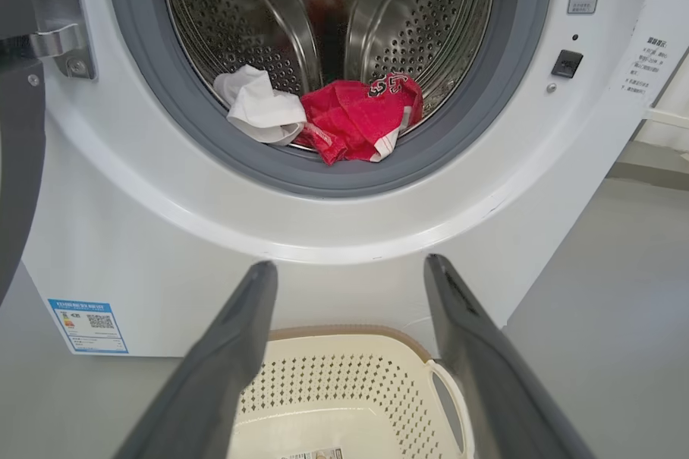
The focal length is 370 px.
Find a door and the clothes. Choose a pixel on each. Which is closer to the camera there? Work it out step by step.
Door: at (20, 187), depth ≈ 23.0 cm
Clothes: at (346, 119), depth ≈ 38.4 cm
Comparison: 23.0 < 38.4
Closer to the camera: door
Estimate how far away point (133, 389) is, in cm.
44.2
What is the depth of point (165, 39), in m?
0.273
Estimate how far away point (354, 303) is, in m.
0.437
